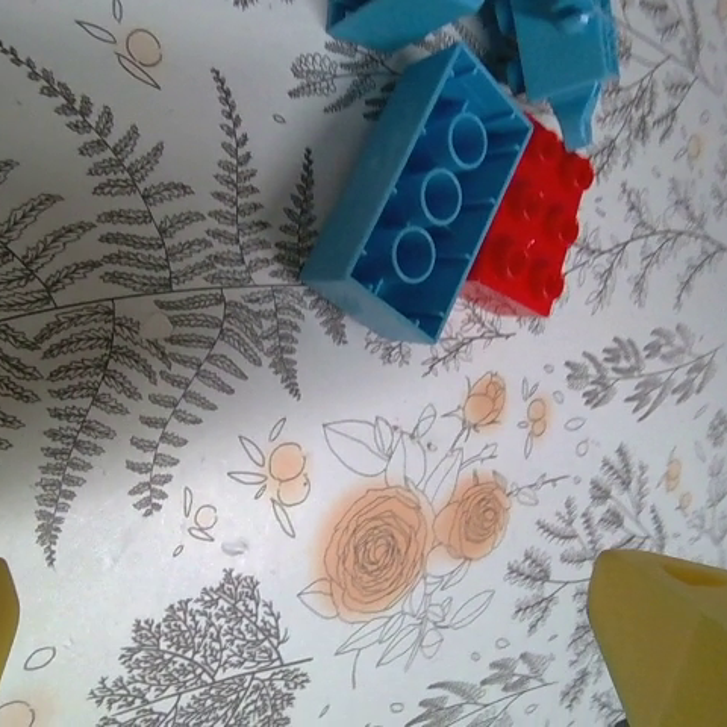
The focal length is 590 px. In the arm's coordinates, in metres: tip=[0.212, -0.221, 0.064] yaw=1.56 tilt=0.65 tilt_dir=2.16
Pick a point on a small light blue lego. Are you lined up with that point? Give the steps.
Small light blue lego: pixel (374, 23)
Spot straight below the gripper: (183, 494)
Offset right in the picture ≈ 0.045 m
Offset up in the picture ≈ 0.109 m
Picture right, in the arm's axes = (cos(yaw), sin(yaw)) = (cos(1.56), sin(1.56)) = (0.011, 1.000)
Picture up, in the arm's axes = (-sin(yaw), cos(yaw)) = (-1.000, 0.011)
Move = offset right × picture right + offset up × picture up = 0.045 × (0.011, 1.000) + 0.109 × (-1.000, 0.011) = (-0.109, 0.046) m
Target = tip + move = (0.212, -0.221) + (-0.109, 0.046) = (0.103, -0.175) m
Distance to move = √((-0.109)² + 0.046²) = 0.118 m
Lined up (within 0.02 m)? 0.118 ≥ 0.02, so no
